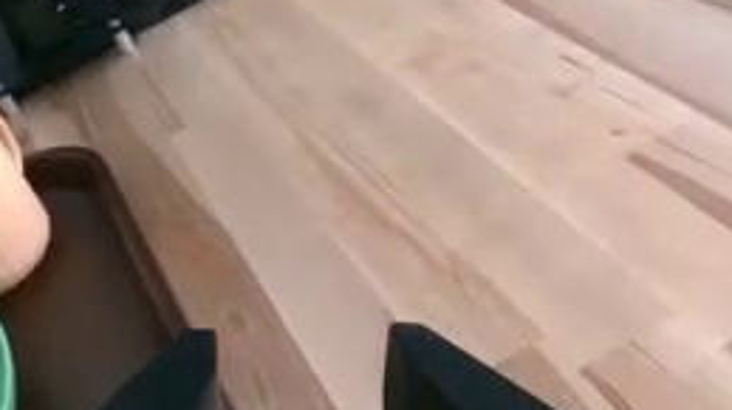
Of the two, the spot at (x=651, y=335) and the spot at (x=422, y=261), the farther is the spot at (x=422, y=261).
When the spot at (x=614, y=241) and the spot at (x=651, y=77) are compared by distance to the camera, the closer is the spot at (x=614, y=241).
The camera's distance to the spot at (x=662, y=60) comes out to 20.2 inches.
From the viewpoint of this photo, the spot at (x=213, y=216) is 20.6 inches away.
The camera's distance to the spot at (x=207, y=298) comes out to 18.5 inches.
